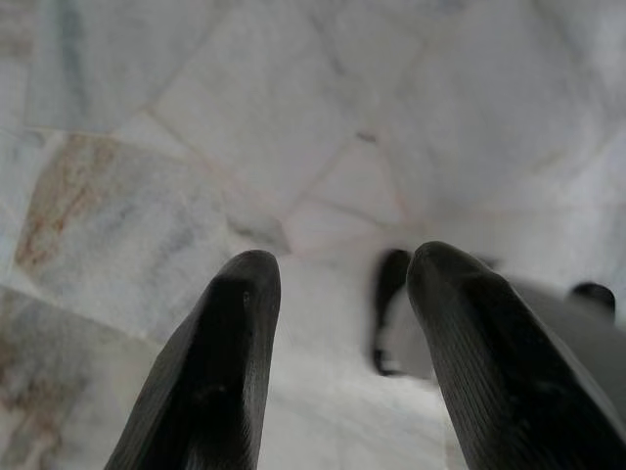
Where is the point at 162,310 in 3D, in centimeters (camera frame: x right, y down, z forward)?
(-26.9, 12.7, 68.9)

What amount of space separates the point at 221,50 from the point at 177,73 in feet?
0.28

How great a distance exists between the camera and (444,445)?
0.64m

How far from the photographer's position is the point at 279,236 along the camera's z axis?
66.3cm

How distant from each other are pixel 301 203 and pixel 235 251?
5.47 inches

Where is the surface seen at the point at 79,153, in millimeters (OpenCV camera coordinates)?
(-425, -152, 703)

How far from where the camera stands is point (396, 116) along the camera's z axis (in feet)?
2.11

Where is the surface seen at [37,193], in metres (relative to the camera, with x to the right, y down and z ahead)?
(-0.508, -0.082, 0.714)

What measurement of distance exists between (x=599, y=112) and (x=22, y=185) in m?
0.99

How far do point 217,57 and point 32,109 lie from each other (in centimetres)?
35.7

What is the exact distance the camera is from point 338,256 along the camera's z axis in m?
0.65

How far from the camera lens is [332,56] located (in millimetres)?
653

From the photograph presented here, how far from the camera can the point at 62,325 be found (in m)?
0.71

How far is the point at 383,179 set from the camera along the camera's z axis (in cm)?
64.4

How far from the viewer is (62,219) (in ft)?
2.33

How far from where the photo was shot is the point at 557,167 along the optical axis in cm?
62.1

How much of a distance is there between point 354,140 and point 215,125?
0.779ft

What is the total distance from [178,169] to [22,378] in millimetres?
476
